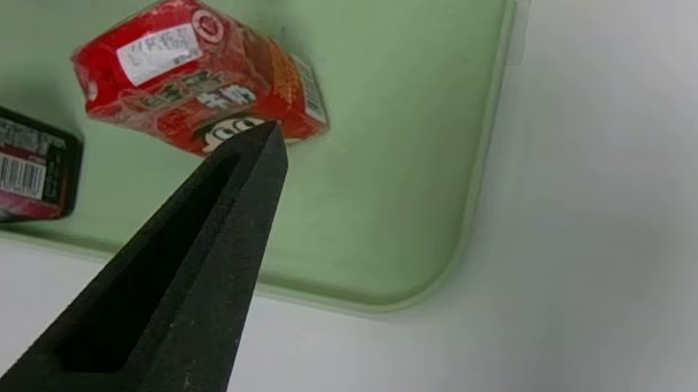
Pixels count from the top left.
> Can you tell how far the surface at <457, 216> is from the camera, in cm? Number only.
29.8
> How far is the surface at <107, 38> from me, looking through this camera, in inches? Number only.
10.2
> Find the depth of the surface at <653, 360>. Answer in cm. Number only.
25.5
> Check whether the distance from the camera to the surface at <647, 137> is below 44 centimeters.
Yes.
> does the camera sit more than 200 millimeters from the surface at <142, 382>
No.
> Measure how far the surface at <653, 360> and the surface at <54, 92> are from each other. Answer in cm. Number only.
30.7
